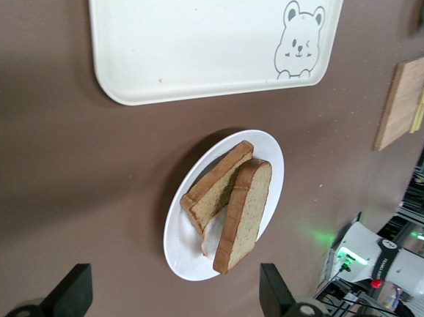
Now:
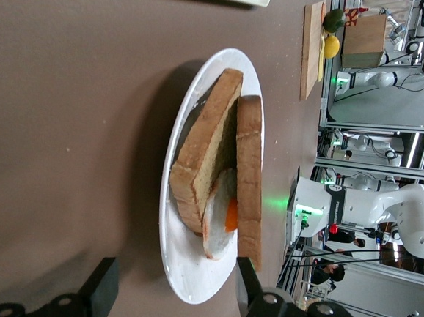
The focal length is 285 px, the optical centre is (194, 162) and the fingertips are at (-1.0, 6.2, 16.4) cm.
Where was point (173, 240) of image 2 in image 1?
[179, 236]
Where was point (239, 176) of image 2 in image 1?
[227, 212]
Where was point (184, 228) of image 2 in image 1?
[195, 231]
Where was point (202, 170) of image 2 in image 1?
[202, 202]
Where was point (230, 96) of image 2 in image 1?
[237, 161]
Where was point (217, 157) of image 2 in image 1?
[223, 195]
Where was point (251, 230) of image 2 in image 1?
[225, 247]
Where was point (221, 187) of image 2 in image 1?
[222, 213]
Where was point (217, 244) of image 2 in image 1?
[212, 248]
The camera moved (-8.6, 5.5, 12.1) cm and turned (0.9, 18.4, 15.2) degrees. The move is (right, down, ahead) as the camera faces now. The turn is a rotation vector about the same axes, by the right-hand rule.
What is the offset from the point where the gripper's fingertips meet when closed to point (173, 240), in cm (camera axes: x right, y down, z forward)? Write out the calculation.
Same point in image 1: (179, 236)
Lens distortion: small
Without the rotation = (179, 236) rotated by (-0.9, -18.4, -15.2) degrees = (106, 259)
Disparity in x = 106 - 173 = -67 px
Pixels from centre = 106 - 194 = -88 px
Depth = (focal length × move right - pixels from centre × move ahead) / disparity = (285 × (-8.6) - (-88) × 12.1) / (-67) = (-2451 - (-1064.8)) / (-67) = -1386.2 / (-67) = 20.7 cm
Right of the camera = (x - centre x) × depth / focal length = (173 - 194) × 20.7 / 285 = -1.5 cm
Down from the camera = (y - centre y) × depth / focal length = (240 - 162) × 20.7 / 285 = 5.7 cm
From the fingertips = (right, down, depth) - fingertips = (-1.5, 5.7, 20.7) - (-1.0, 6.2, 16.4) = (-0.5, -0.5, 4.3) cm
Between the fingers? no
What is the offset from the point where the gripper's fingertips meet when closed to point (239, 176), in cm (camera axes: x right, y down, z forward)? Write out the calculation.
Same point in image 1: (227, 212)
Lens distortion: small
Without the rotation = (227, 212) rotated by (-0.9, -18.4, -15.2) degrees = (148, 219)
Disparity in x = 148 - 239 = -91 px
Pixels from centre = 148 - 194 = -46 px
Depth = (focal length × move right - pixels from centre × move ahead) / disparity = (285 × (-8.6) - (-46) × 12.1) / (-91) = (-2451 - (-556.6)) / (-91) = -1894.4 / (-91) = 20.8 cm
Right of the camera = (x - centre x) × depth / focal length = (239 - 194) × 20.8 / 285 = 3.3 cm
Down from the camera = (y - centre y) × depth / focal length = (176 - 162) × 20.8 / 285 = 1.0 cm
From the fingertips = (right, down, depth) - fingertips = (3.3, 1.0, 20.8) - (-1.0, 6.2, 16.4) = (4.3, -5.2, 4.4) cm
Between the fingers? no
